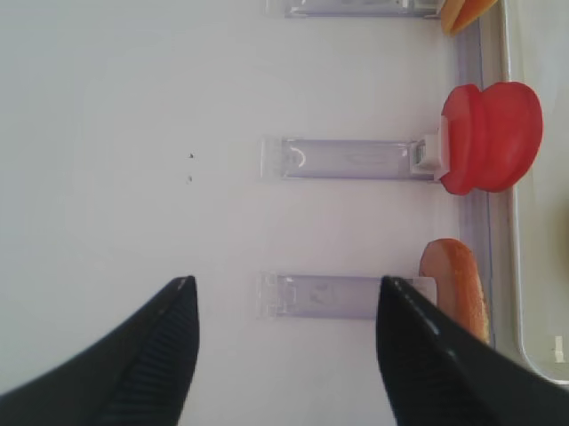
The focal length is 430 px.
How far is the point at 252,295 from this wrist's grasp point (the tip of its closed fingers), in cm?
23.9

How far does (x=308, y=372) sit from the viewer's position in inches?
13.50

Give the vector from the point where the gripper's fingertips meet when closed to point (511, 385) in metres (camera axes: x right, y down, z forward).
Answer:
(0.034, 0.002, -0.053)

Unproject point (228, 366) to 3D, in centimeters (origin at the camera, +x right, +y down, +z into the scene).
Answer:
(-4.5, 13.6, 34.5)

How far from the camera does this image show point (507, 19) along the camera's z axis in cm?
37.1

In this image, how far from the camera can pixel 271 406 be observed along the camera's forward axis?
34.0 cm

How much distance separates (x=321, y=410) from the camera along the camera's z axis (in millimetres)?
339

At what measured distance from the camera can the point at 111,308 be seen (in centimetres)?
35.4

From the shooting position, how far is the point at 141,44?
0.39m

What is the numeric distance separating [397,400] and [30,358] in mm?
348

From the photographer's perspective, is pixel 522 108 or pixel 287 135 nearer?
pixel 522 108

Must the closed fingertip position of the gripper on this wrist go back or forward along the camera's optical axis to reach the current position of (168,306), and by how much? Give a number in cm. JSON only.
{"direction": "back", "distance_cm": 2.5}

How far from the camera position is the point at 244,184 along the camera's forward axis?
36.7cm

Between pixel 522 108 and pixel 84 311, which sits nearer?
pixel 522 108

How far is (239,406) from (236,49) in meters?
0.30

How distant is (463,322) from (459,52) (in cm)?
23.8

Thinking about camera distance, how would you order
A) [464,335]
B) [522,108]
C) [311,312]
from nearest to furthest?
[464,335] < [522,108] < [311,312]

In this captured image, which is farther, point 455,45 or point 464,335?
point 455,45

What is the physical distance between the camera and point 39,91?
0.38 m

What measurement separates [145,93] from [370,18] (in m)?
0.21

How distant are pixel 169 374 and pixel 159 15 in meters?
0.37

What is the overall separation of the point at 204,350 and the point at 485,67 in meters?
0.33

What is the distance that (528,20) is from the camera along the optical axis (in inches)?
15.07

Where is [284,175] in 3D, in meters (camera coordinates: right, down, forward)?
(-0.001, -0.016, 0.367)

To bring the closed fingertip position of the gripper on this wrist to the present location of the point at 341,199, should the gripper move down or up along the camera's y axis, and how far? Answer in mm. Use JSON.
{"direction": "up", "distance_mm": 23}

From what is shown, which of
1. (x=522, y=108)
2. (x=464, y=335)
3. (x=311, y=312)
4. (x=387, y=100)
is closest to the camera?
(x=464, y=335)

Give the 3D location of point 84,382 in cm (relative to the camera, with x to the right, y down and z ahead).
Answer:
(-3.2, 3.0, 6.9)
